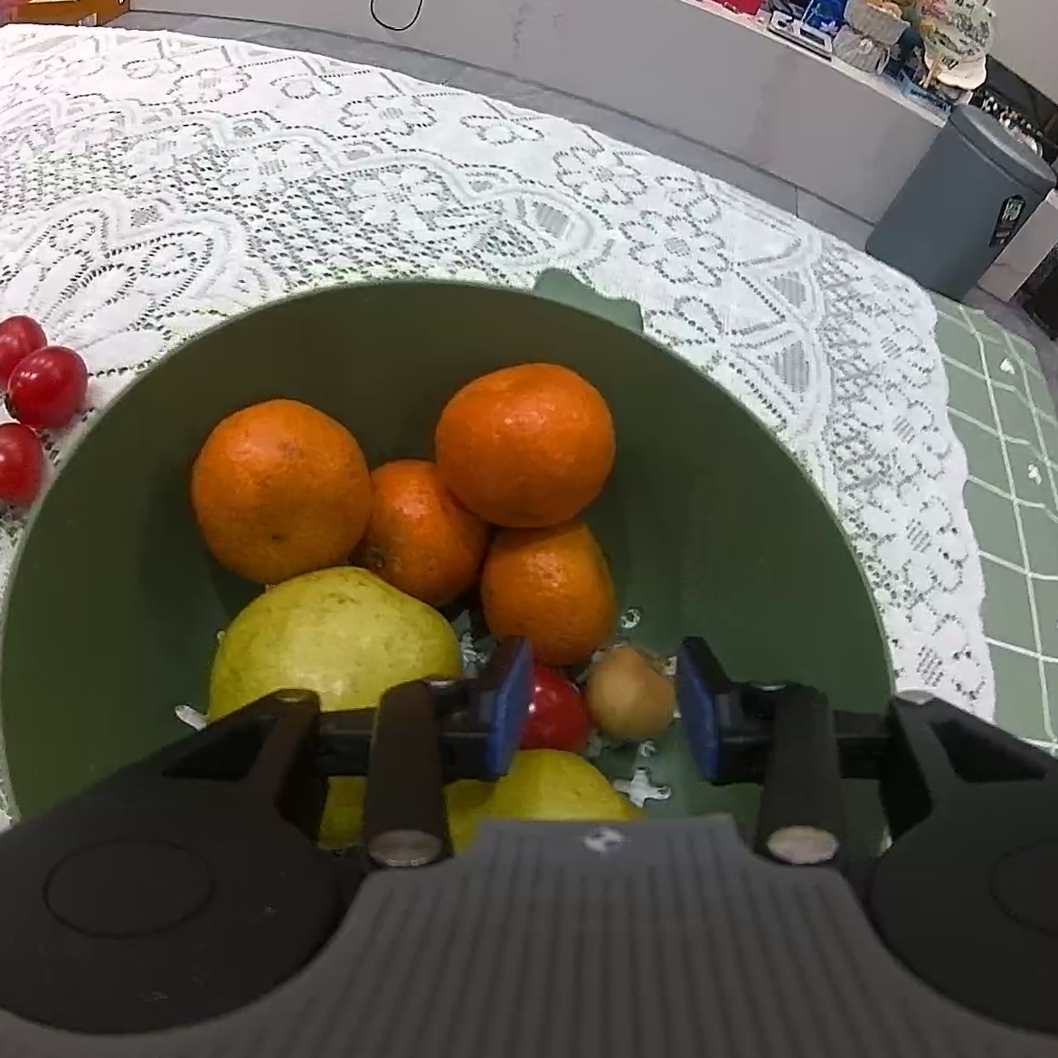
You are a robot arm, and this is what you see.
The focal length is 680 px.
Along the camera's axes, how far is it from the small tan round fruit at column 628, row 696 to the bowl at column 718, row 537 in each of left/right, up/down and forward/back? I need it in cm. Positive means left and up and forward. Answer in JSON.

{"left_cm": -2.6, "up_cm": 4.3, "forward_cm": 1.1}

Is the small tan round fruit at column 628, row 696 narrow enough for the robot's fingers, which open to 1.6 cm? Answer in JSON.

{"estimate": false}

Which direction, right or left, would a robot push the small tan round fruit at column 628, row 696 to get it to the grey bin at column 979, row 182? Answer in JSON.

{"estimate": "right"}

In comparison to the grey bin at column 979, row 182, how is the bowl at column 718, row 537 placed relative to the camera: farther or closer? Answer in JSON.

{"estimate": "closer"}

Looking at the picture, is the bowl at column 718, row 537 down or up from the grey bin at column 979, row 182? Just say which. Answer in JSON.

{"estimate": "down"}

